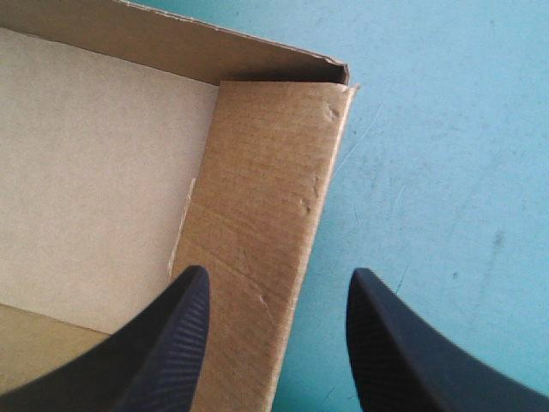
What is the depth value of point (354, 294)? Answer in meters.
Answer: approximately 0.110 m
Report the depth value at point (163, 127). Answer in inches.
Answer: approximately 10.9 in
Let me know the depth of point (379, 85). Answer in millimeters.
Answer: approximately 287 mm
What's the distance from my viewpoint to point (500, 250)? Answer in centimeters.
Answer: approximately 28.6 cm
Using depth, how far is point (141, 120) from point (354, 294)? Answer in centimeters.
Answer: approximately 21.1 cm
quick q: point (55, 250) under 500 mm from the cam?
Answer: yes
